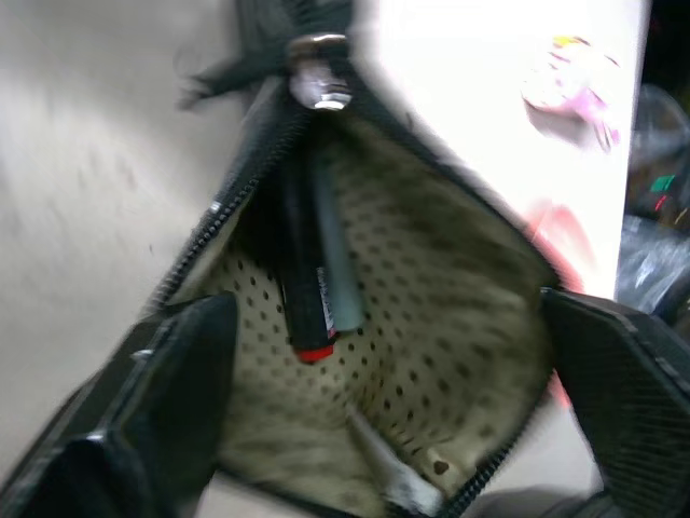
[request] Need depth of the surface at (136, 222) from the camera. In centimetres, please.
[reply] The range from the camera to the surface at (136, 222) is 16.3 centimetres.
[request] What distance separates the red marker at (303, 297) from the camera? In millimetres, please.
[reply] Looking through the camera, the red marker at (303, 297) is about 162 millimetres away.
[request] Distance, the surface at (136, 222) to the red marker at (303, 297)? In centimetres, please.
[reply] The surface at (136, 222) and the red marker at (303, 297) are 7.1 centimetres apart.
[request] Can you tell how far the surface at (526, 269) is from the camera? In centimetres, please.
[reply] In this image, the depth of the surface at (526, 269) is roughly 9.9 centimetres.
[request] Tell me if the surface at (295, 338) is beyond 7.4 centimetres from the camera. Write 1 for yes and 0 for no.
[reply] 1
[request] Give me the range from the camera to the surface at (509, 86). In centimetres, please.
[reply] In camera coordinates, the surface at (509, 86) has a depth of 35.0 centimetres.
